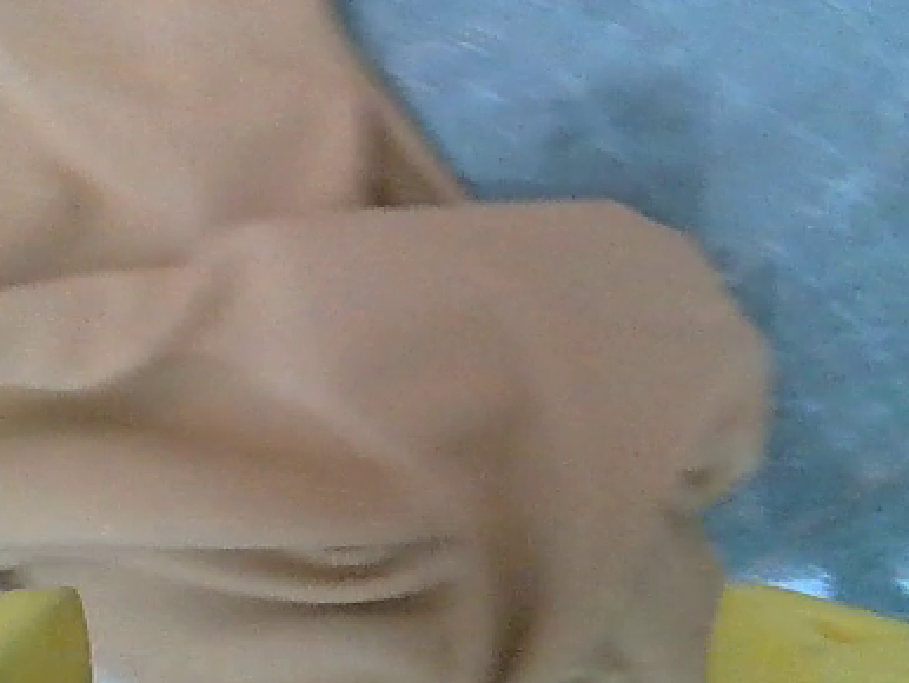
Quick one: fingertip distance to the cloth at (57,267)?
About 5.5 inches.
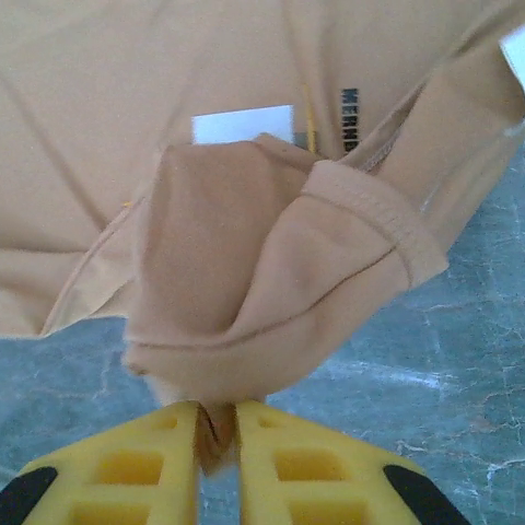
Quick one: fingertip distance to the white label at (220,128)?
About 7.7 inches.
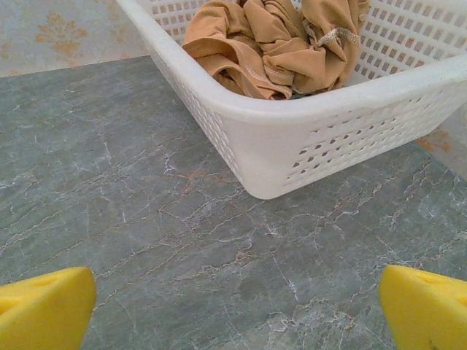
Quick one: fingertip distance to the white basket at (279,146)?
About 2.9 inches.
